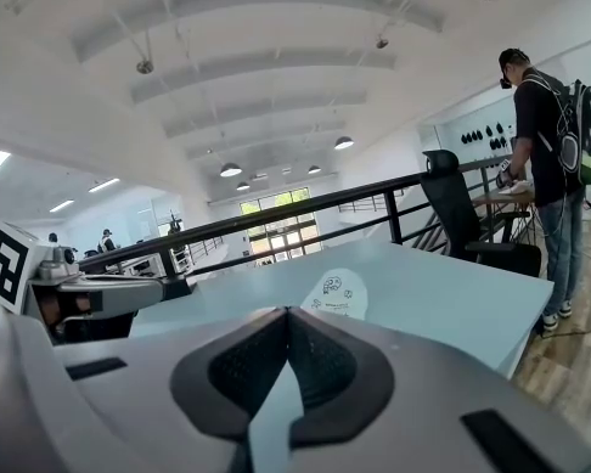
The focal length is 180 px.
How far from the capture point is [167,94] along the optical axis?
2.67 metres

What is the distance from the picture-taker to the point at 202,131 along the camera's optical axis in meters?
4.29

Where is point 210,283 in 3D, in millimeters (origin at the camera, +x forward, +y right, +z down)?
(807, -392, 228)

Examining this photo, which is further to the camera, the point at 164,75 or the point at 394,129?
the point at 394,129

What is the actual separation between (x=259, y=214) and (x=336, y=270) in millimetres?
641

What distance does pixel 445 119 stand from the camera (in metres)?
3.72

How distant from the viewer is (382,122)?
15.103 ft

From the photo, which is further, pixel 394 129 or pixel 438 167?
pixel 394 129

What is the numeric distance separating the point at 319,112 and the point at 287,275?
577.4 centimetres

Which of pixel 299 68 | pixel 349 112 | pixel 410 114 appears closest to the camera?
pixel 299 68

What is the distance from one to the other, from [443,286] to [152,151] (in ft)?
18.84

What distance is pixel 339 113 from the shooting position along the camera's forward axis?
5164 millimetres

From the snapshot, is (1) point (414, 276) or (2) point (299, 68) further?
(2) point (299, 68)

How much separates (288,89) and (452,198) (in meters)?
4.61

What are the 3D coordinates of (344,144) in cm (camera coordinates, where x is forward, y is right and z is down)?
(476.3, 143.0, -260.3)

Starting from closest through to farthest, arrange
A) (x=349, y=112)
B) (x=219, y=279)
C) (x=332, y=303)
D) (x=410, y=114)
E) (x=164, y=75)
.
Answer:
(x=332, y=303) → (x=219, y=279) → (x=164, y=75) → (x=410, y=114) → (x=349, y=112)

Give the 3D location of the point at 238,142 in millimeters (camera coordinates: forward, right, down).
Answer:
(5285, -1814, -2996)

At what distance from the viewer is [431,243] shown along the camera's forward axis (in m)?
3.08

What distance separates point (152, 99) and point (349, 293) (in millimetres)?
4858

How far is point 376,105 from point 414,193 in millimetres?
3486

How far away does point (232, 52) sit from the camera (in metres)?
2.34

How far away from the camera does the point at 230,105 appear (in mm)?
3752

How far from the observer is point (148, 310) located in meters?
0.59
